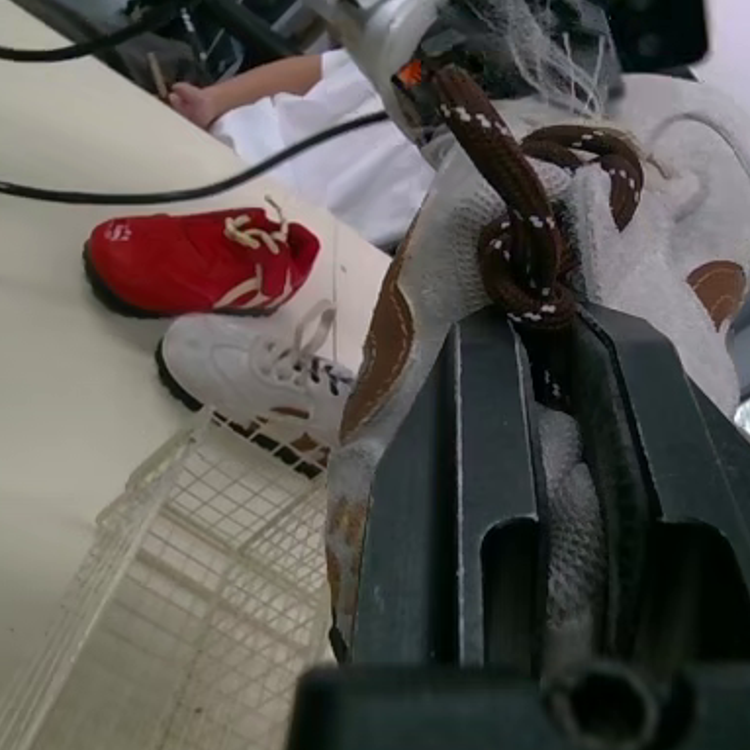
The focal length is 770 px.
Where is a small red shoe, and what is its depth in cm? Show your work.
Position in the image: (230, 261)
Opposite edges: (85, 265), (314, 260)
Apparent size = √((314 - 85)² + (265 - 260)²) = 229 px
Actual size ≈ 15.2 cm
Depth = focal length × actual size / apparent size = 770 × 15.2 / 229 = 51.1 cm
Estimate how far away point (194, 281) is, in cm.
47.9
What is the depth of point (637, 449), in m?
0.068
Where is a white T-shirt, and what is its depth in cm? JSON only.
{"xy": [369, 175], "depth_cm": 99.2}
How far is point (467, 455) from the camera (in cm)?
6.5
